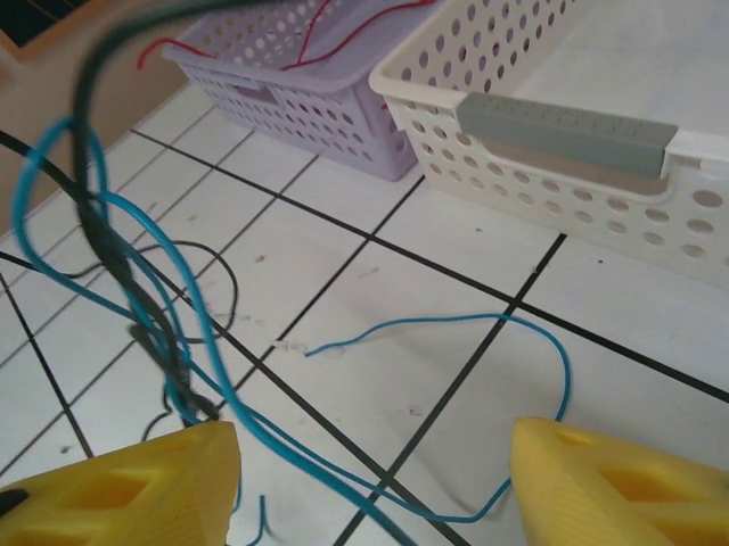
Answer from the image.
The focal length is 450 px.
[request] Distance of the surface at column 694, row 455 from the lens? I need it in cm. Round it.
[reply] Around 16 cm.
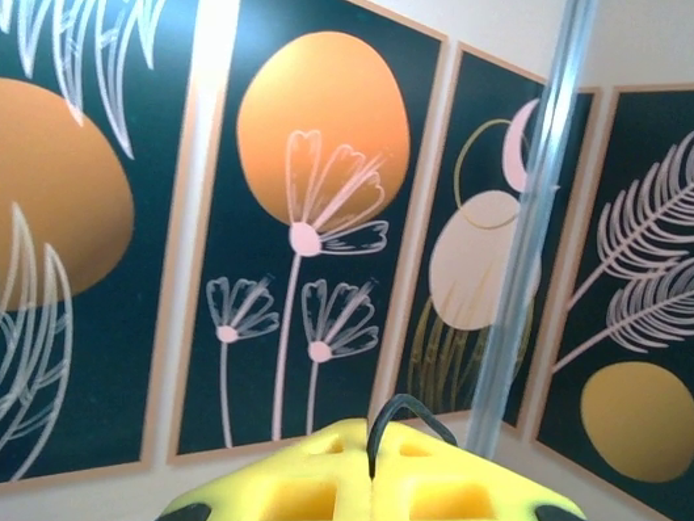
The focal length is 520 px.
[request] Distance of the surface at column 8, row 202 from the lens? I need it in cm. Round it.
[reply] Around 51 cm.
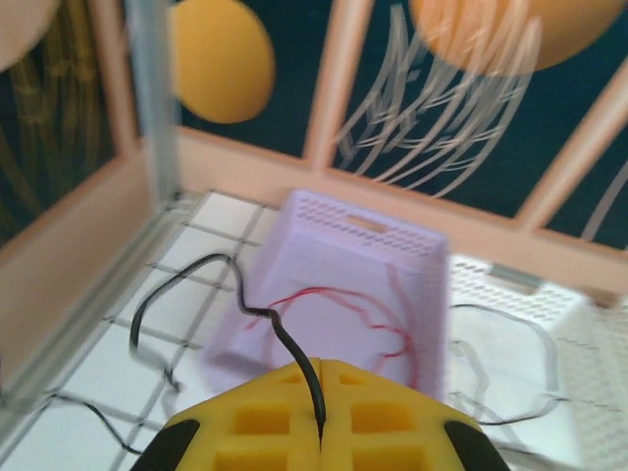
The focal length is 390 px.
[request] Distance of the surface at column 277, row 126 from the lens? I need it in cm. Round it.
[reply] Around 60 cm.
